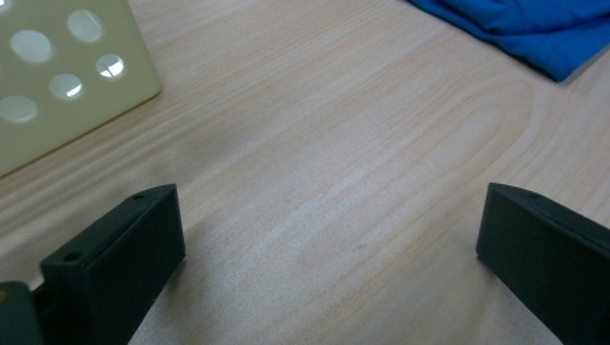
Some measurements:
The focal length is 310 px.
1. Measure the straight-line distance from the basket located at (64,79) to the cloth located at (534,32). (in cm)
Looks like 19.5 cm.
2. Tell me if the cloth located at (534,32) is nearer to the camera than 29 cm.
yes
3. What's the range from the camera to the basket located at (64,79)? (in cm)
Maybe 9.9 cm.
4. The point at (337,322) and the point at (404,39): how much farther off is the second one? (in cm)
6.6 cm farther.
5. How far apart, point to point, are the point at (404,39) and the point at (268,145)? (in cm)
Estimated: 9.1 cm.
